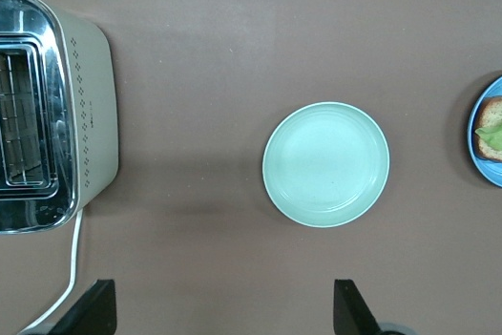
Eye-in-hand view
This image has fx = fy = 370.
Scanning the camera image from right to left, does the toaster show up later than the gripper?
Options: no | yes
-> yes
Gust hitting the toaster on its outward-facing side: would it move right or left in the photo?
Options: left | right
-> right
